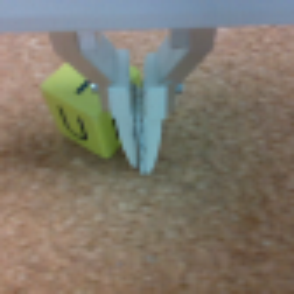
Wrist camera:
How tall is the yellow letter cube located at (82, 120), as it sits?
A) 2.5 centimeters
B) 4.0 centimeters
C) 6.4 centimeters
B
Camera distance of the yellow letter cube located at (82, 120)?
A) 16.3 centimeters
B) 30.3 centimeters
A
